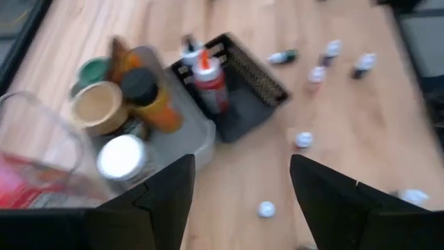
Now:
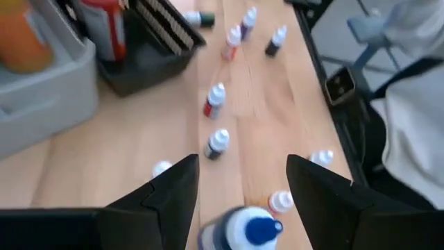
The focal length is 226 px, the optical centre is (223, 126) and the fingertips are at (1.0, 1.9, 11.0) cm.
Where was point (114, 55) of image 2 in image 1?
[220, 111]
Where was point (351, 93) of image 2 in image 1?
out of view
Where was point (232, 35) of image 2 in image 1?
[314, 75]
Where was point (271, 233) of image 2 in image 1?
out of view
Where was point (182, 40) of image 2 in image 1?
[270, 91]
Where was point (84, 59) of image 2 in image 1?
[207, 142]
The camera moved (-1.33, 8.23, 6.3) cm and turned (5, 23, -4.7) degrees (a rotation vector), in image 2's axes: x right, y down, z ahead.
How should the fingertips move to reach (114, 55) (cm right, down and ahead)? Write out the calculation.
Same point in image 1: (220, 111)
Lens distortion: small
Corrected for the turn = (220, 111) rotated by (-5, -23, 4.7) degrees = (124, 126)
Disparity in y = 126 - 55 = 71 px
Pixels from centre = 126 - 126 = 0 px
Depth = (focal length * move down - pixels from centre * move ahead) / disparity = (226 * 8.23 - 0 * 6.3) / 71 = (1859.98 - 0) / 71 = 1859.98 / 71 = 26.2 cm
Right of the camera: about -12.9 cm
Down from the camera: about -8.3 cm
From the fingertips = (right, down, depth) - fingertips = (-12.9, -8.3, 26.2) - (1.0, 1.9, 11.0) = (-13.9, -10.2, 15.2) cm
Between the fingers? no
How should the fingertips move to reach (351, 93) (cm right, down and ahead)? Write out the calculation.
Same point in image 1: out of view, so can't triangulate
Depth: about 29.5 cm
Right of the camera: about 16.9 cm
Down from the camera: about -4.4 cm
From the fingertips = (right, down, depth) - fingertips = (16.9, -4.4, 29.5) - (1.0, 1.9, 11.0) = (15.9, -6.3, 18.5) cm
Between the fingers? no
